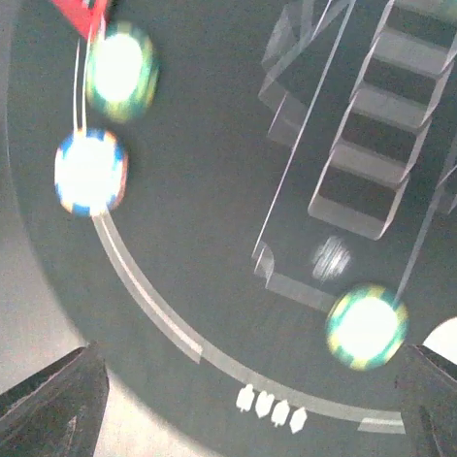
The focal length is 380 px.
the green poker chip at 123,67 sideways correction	Left 7.3 cm
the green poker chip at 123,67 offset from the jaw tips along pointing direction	16.1 cm
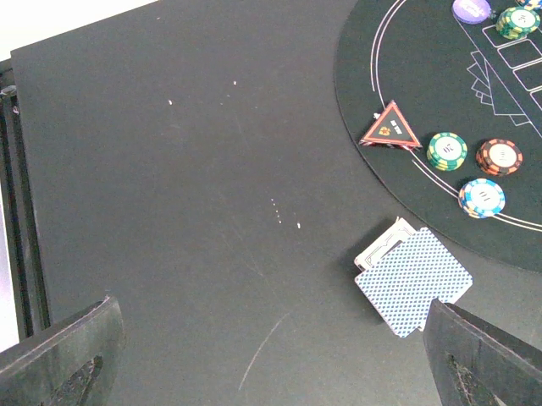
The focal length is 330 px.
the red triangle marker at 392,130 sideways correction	Right 13.1 cm
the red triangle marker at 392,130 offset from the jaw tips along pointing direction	30.4 cm
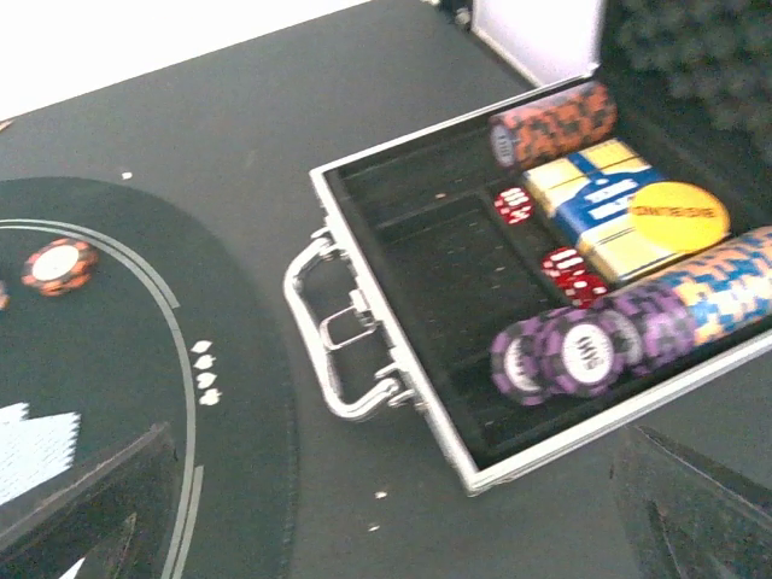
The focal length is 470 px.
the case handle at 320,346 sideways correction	Left 3.7 cm
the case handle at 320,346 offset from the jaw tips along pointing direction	13.5 cm
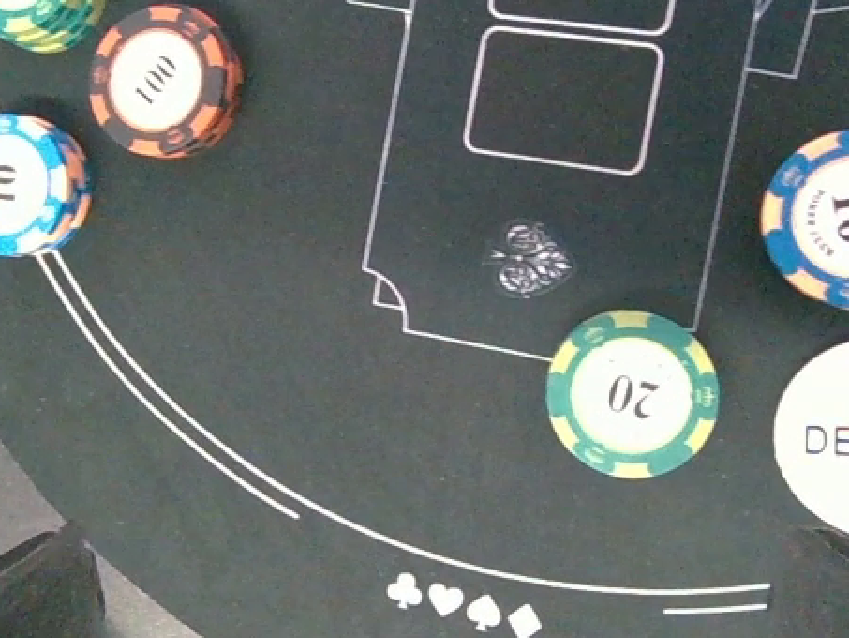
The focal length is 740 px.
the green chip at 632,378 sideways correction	Right 4.8 cm
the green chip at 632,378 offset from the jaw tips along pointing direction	8.0 cm
